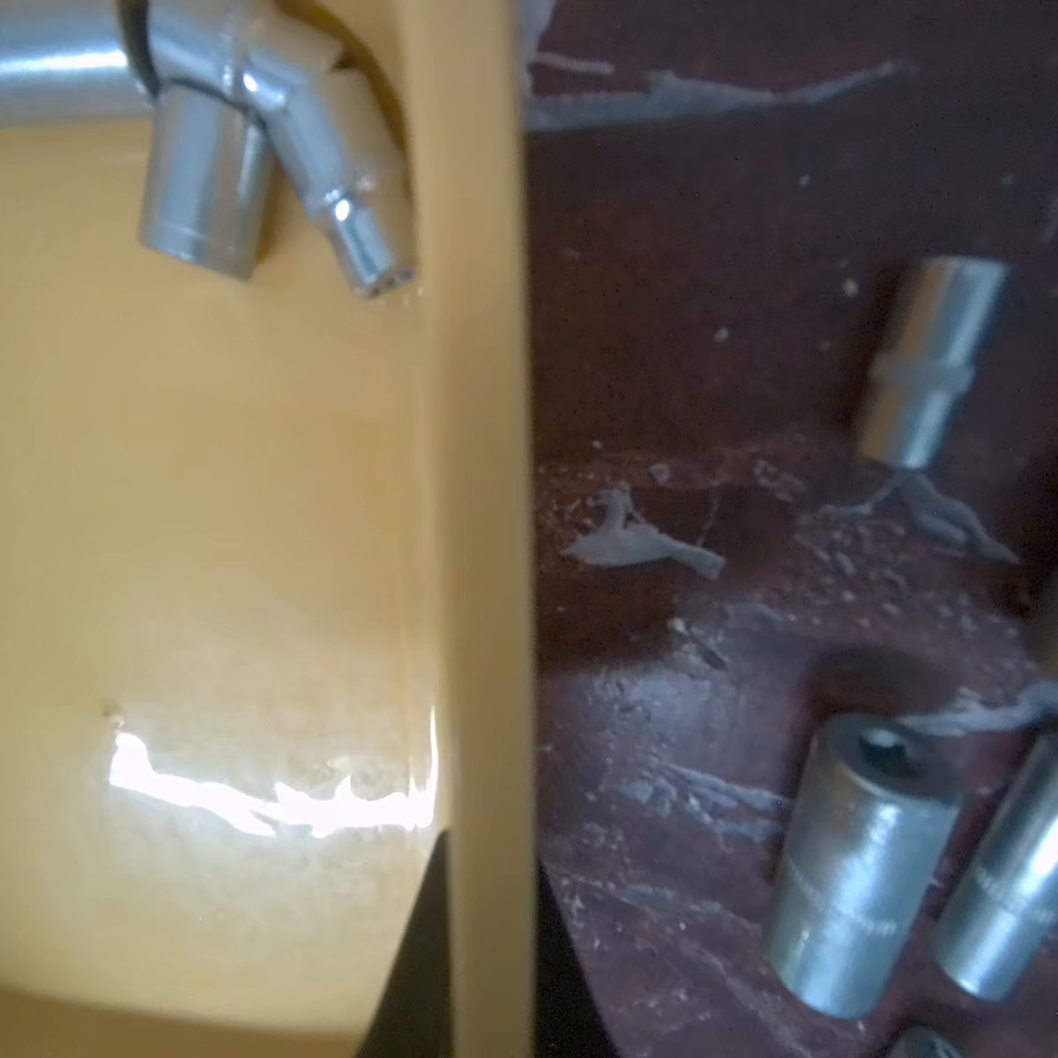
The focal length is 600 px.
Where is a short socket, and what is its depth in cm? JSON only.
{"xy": [879, 787], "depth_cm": 8.9}
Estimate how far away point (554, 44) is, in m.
0.08
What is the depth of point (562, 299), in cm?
9.2
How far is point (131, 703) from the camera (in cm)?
12.0
